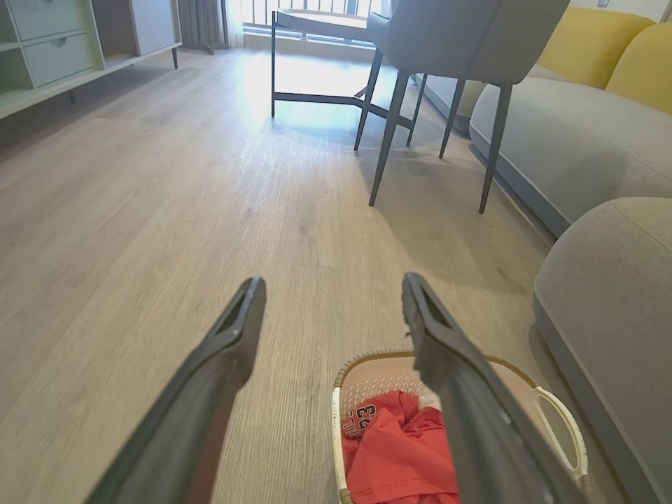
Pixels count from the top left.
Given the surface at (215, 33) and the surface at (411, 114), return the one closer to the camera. The surface at (411, 114).
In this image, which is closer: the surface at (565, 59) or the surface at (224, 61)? The surface at (565, 59).
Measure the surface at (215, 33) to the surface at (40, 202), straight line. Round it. 2.5m.
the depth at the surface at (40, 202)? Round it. 1.0m.
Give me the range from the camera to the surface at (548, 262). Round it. 0.7m.
